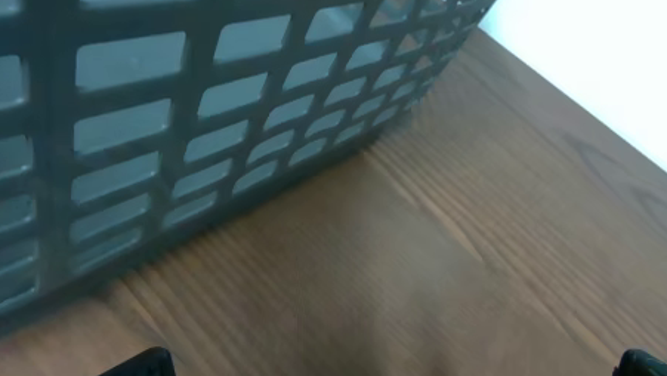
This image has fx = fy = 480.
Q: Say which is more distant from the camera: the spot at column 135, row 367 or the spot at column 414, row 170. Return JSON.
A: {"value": "spot at column 414, row 170"}
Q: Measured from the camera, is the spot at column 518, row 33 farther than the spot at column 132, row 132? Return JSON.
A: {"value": true}
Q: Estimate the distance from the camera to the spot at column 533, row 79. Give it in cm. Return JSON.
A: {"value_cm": 55.8}
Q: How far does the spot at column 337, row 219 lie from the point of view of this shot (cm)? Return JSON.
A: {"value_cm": 30.4}
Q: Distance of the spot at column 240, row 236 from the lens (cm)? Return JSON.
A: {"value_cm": 27.3}
